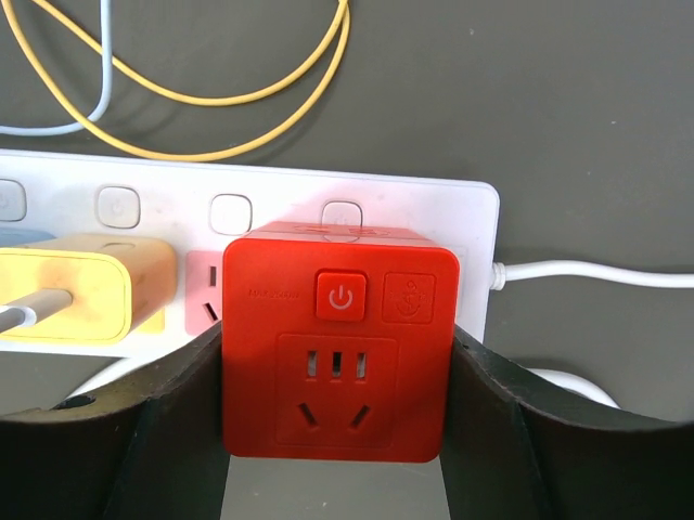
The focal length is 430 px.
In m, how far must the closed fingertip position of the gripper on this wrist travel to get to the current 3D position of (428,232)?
0.052

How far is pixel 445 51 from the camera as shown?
179mm

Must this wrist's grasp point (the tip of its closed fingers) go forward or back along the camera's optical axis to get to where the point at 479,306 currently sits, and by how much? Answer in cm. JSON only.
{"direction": "forward", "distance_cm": 2.7}

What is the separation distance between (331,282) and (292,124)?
0.098 meters

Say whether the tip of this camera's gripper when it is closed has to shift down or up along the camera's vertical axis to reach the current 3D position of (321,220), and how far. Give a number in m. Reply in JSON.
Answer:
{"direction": "up", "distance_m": 0.037}

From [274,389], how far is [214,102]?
12.7cm

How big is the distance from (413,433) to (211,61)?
16.3 centimetres

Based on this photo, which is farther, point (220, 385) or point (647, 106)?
point (647, 106)

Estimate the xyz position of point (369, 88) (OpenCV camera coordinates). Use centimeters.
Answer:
(1.0, -7.5, 18.0)

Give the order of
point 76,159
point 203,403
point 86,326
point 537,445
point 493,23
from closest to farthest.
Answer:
point 537,445 < point 203,403 < point 86,326 < point 76,159 < point 493,23

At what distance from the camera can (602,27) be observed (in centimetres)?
17.9

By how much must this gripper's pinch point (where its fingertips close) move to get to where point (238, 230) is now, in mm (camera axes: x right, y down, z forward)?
(-38, -33, 12)

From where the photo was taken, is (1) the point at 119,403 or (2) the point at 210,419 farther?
(2) the point at 210,419

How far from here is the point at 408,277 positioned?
0.107m

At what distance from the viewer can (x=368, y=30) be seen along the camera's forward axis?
0.578 ft

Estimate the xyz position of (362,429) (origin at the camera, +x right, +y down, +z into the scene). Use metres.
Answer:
(0.004, 0.044, 0.111)

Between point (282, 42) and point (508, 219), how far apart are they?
0.407ft

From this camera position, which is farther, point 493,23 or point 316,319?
point 493,23

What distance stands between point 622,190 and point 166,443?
206 millimetres

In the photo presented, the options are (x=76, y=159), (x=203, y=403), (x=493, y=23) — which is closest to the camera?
(x=203, y=403)

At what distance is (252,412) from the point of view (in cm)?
10.9

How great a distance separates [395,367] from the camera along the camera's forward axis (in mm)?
109

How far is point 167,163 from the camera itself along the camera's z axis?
15.8 cm

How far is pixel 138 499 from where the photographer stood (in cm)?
7.0

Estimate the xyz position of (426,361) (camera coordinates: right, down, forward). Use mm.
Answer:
(21, 25, 110)

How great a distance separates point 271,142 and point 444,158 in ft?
0.247

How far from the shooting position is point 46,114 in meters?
0.177
